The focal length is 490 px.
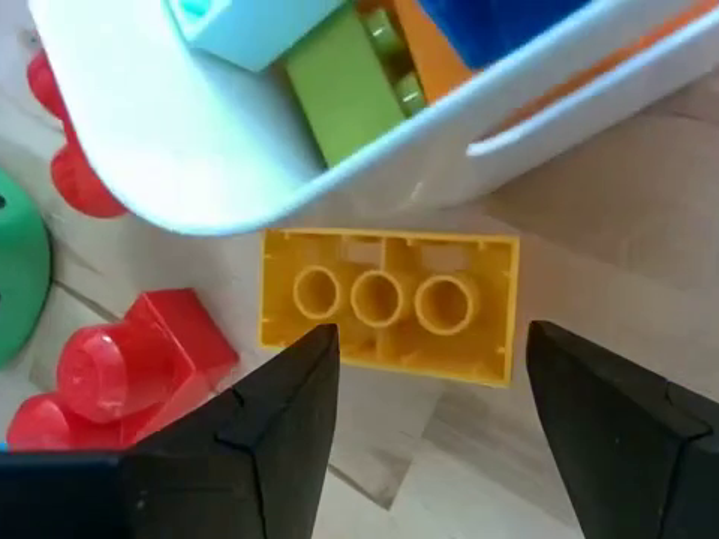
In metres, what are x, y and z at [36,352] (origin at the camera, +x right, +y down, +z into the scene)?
(-0.128, 0.033, 0.204)

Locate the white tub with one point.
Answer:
[369, 165]

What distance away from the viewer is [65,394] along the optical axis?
139mm

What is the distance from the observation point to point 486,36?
0.271ft

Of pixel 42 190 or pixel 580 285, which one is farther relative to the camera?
pixel 42 190

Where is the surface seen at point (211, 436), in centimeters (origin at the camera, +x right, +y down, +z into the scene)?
(-1.8, 2.1, 6.2)

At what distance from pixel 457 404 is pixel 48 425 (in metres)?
0.116

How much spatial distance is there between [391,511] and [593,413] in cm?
8.2

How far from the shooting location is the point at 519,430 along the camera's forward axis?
12.1cm

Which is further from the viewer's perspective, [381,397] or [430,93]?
[381,397]

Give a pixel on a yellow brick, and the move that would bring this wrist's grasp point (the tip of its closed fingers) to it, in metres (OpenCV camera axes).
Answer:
(388, 306), offset (-0.012, -0.009, 0.008)

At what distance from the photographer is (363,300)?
113 mm

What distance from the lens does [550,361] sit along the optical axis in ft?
0.299

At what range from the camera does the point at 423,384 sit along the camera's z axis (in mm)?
131

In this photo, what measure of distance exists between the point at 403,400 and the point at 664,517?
8.0cm

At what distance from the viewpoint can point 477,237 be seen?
10.7 cm

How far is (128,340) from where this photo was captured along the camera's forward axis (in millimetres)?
138

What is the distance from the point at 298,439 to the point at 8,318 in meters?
0.164

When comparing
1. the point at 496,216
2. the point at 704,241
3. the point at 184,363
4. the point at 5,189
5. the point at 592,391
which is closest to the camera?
the point at 592,391
